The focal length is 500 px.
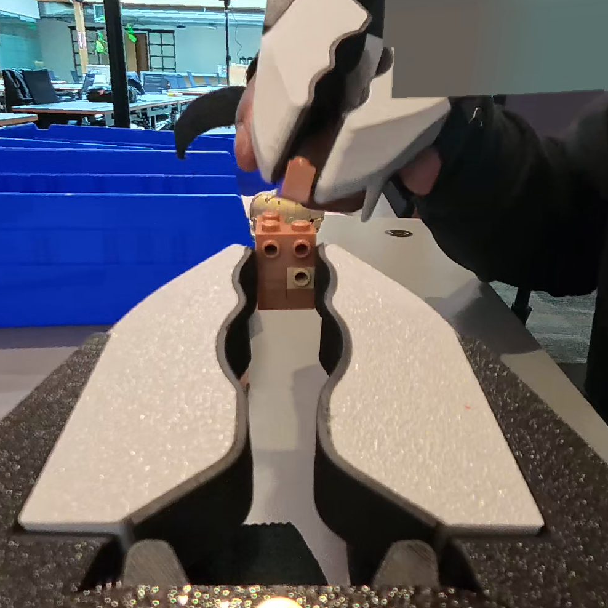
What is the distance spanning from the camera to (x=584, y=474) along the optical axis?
0.07m

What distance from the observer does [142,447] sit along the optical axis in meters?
0.07

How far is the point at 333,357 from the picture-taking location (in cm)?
10.2

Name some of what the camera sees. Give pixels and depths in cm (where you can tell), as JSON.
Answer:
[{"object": "small brown brick", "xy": [300, 176], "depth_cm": 14.2}, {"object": "brown brick assembly", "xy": [285, 273], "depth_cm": 13.2}, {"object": "grey table", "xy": [419, 245]}]

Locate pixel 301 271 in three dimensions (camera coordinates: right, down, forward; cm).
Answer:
(-0.1, -0.9, 13.1)

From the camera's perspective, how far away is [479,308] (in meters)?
0.43

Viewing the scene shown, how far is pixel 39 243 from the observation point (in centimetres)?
32.7

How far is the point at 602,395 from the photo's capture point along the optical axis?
0.32 metres

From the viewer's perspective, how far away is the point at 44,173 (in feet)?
1.62

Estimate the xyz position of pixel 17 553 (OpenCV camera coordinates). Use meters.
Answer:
(-0.034, 0.030, 0.059)

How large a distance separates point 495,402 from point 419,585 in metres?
0.03

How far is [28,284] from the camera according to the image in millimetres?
341
